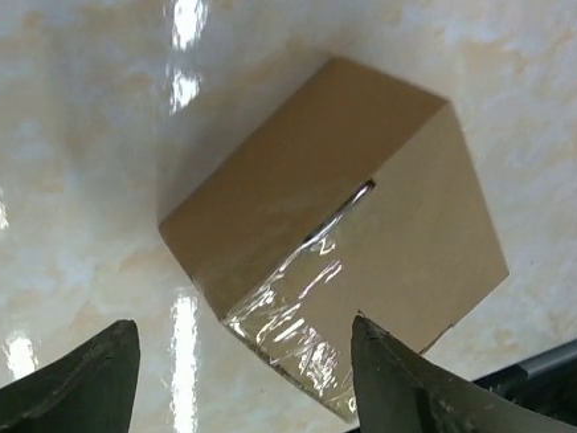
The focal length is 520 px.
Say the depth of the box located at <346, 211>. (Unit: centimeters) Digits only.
16.3

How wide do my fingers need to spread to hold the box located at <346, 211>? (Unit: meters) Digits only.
0.101

